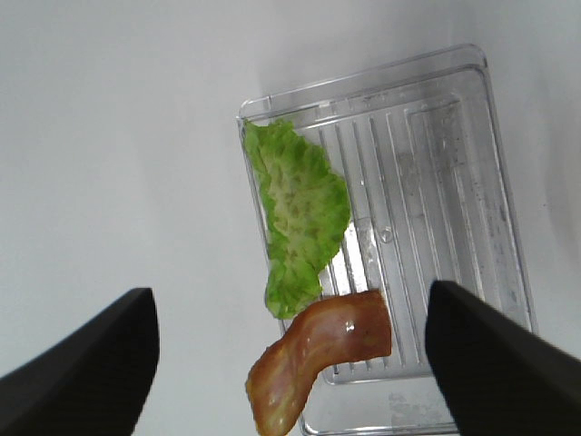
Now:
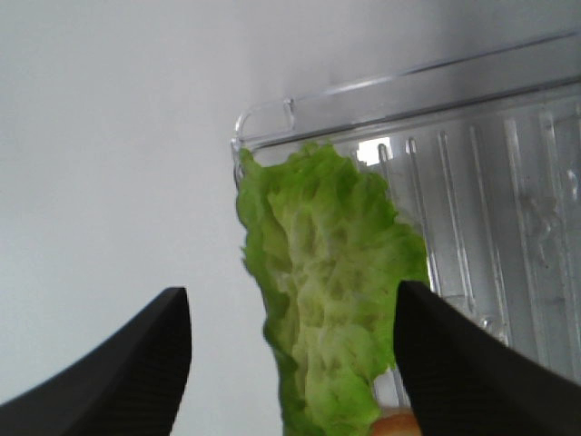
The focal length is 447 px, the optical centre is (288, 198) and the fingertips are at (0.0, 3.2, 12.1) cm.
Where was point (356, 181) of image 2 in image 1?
[305, 148]
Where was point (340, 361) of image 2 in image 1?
[297, 253]
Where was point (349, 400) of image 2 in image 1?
[302, 277]
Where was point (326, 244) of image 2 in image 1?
[288, 184]
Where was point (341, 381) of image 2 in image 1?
[298, 264]
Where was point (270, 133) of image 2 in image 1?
[258, 114]
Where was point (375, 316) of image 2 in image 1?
[318, 229]
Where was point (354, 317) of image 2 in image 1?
[305, 228]
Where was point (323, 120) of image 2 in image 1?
[287, 106]
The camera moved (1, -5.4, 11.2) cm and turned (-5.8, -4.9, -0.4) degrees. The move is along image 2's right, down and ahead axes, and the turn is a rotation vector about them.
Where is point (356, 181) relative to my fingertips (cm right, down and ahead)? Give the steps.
Match in image 1: (305, 148)
Lens distortion: small
Corrected for the turn = (305, 148) rotated by (5.8, 4.9, 0.4) degrees = (345, 101)
Parallax in y = 101 - 181 = -80 px
Pixels from centre = 101 - 198 = -97 px
Depth = (focal length * move down - pixels from centre * move ahead) / parallax = (447 * (-5.4) - (-97) * 11.2) / (-80) = (-2413.8 - (-1086.4)) / (-80) = -1327.4 / (-80) = 16.6 cm
Right of the camera = (x - centre x) * depth / focal length = (356 - 288) * 16.6 / 447 = 2.5 cm
Down from the camera = (y - centre y) * depth / focal length = (181 - 198) * 16.6 / 447 = -0.6 cm
From the fingertips = (right, down, depth) - fingertips = (2.5, -0.6, 16.6) - (0.0, 3.2, 12.1) = (2.5, -3.8, 4.5) cm
Between the fingers? no
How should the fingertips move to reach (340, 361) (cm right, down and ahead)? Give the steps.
Match in image 1: (297, 253)
Lens distortion: small
Corrected for the turn = (297, 253) rotated by (5.8, 4.9, 0.4) degrees = (335, 208)
Parallax in y = 208 - 361 = -153 px
Pixels from centre = 208 - 198 = 10 px
Depth = (focal length * move down - pixels from centre * move ahead) / parallax = (447 * (-5.4) - 10 * 11.2) / (-153) = (-2413.8 - 112) / (-153) = -2525.8 / (-153) = 16.5 cm
Right of the camera = (x - centre x) * depth / focal length = (340 - 288) * 16.5 / 447 = 1.9 cm
Down from the camera = (y - centre y) * depth / focal length = (361 - 198) * 16.5 / 447 = 6.0 cm
From the fingertips = (right, down, depth) - fingertips = (1.9, 6.0, 16.5) - (0.0, 3.2, 12.1) = (1.9, 2.8, 4.4) cm
Between the fingers? no
